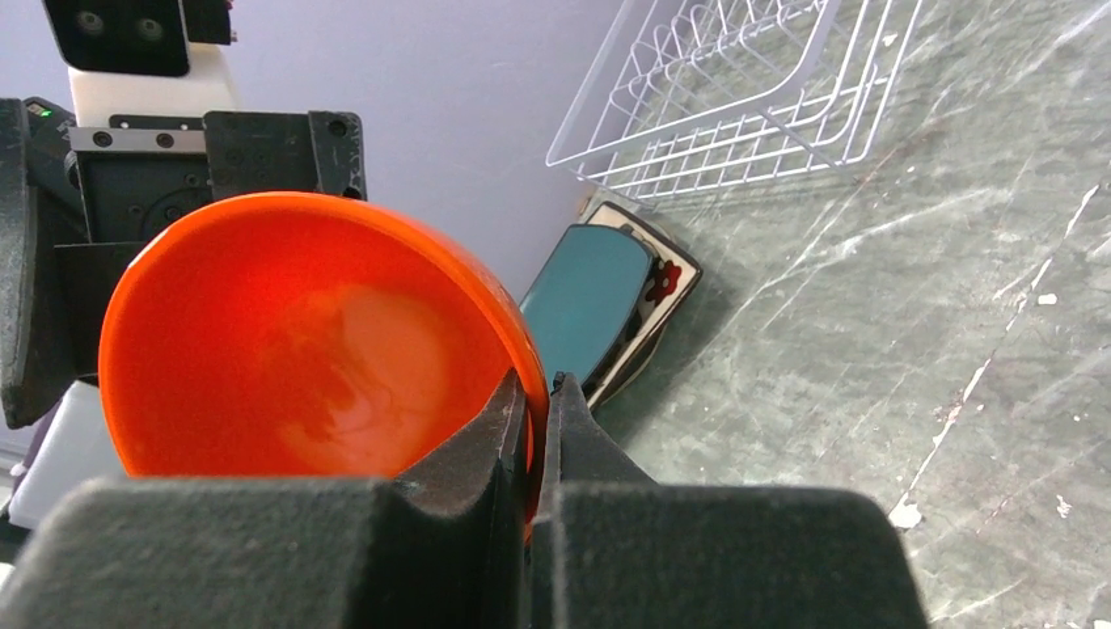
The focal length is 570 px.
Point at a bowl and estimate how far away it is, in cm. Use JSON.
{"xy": [301, 342], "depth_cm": 16.1}
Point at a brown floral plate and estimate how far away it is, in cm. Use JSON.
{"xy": [660, 282], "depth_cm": 47.4}
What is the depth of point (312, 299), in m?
0.16
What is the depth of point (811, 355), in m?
0.36
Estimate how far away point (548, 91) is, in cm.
73.3
